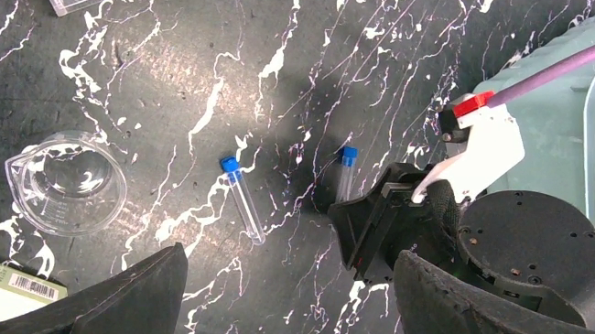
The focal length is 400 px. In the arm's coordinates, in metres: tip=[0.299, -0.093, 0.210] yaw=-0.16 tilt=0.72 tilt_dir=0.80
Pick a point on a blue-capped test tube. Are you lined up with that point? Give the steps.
Blue-capped test tube: pixel (236, 181)
Where the gripper would land, going straight down: (179, 165)
Offset right in the picture ≈ 0.045 m
Offset up in the picture ≈ -0.018 m
Picture right, in the arm's axes = (cos(yaw), sin(yaw)) = (cos(-0.16), sin(-0.16)) = (0.987, -0.159)
Picture up, in the arm's axes = (-sin(yaw), cos(yaw)) = (0.159, 0.987)
Move = offset right · picture right + offset up · picture up = 0.045 · (0.987, -0.159) + (-0.018) · (0.159, 0.987) = (0.042, -0.025) m
Target = tip + move = (0.299, -0.093) + (0.042, -0.025) = (0.341, -0.118) m
Length of the move = √(0.042² + (-0.025)²) = 0.049 m
Lined up (within 0.02 m)? 0.049 ≥ 0.02, so no
